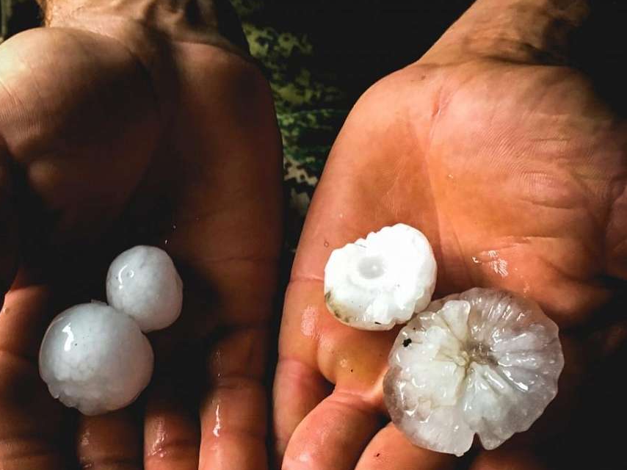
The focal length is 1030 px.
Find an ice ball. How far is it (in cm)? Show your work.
Location: (473, 370)
Edges: (392, 417), (553, 323)
Size in pixels = √((553 - 392)² + (417 - 323)²) = 186 px
Actual size ≈ 4.6 cm
Distance = focal length · actual size / size in pixels = 1030 · 4.6 / 186 = 25.5 cm
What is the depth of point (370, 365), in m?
0.28
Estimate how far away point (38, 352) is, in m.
0.28
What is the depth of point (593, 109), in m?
0.26
